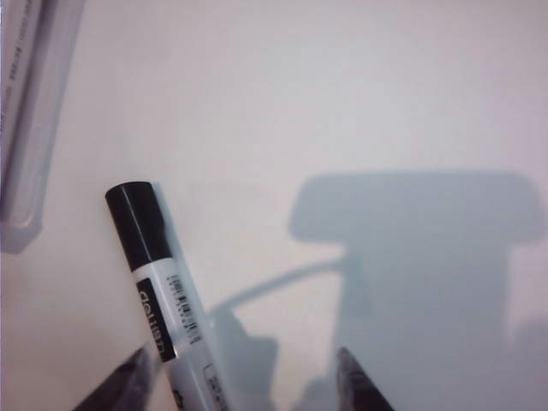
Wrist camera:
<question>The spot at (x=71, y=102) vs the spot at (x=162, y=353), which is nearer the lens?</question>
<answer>the spot at (x=162, y=353)</answer>
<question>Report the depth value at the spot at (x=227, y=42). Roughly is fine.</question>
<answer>approx. 16 cm</answer>
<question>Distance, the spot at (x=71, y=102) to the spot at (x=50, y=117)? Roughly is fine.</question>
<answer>approx. 1 cm</answer>
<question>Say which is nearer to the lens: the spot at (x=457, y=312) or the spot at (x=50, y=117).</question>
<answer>the spot at (x=457, y=312)</answer>
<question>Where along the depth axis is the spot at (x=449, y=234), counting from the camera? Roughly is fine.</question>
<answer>approx. 13 cm</answer>
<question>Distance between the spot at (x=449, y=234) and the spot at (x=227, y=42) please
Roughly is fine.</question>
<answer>approx. 11 cm</answer>
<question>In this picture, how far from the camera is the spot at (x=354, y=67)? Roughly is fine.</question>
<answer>approx. 14 cm</answer>
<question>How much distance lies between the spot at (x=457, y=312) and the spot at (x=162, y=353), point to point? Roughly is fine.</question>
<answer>approx. 10 cm</answer>
